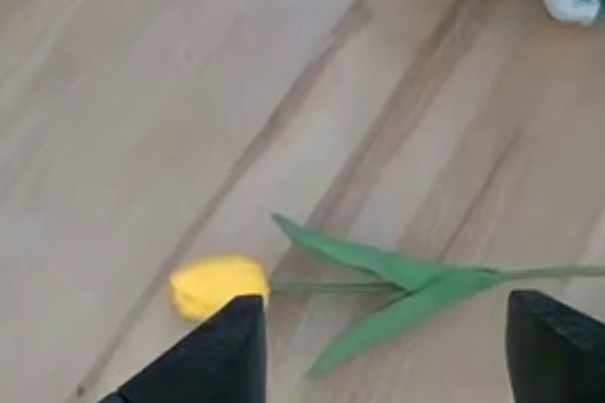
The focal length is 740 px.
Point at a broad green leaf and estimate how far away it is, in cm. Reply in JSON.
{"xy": [461, 282], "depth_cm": 39.5}
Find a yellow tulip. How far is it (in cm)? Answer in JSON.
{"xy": [211, 280], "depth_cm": 34.3}
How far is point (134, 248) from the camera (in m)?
0.37
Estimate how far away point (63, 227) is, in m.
0.36
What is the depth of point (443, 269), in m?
0.40
